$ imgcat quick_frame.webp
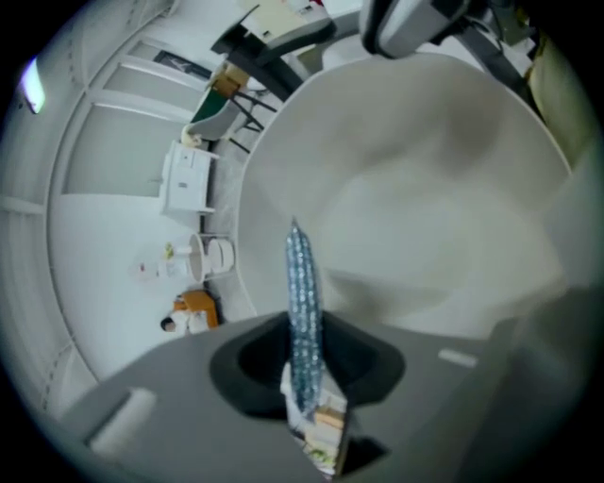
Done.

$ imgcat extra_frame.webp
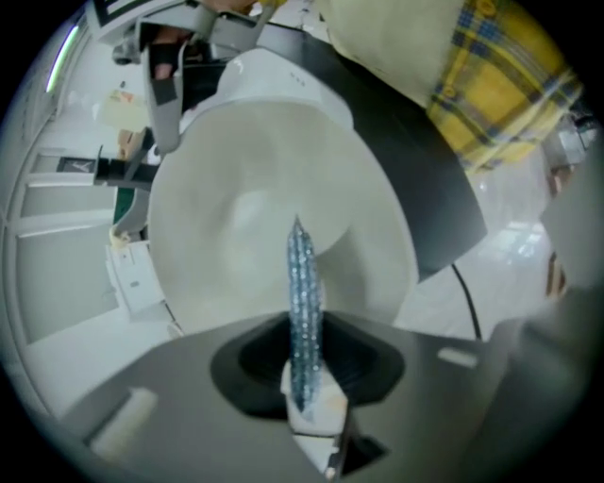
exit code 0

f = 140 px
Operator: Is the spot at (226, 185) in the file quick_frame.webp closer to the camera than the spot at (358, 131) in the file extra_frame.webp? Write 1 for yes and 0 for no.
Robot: 0
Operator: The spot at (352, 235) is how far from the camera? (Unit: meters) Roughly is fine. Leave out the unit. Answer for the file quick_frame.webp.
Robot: 0.2
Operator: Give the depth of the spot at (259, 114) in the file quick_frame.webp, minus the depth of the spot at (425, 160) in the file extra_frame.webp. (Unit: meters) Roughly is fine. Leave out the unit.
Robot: 1.3
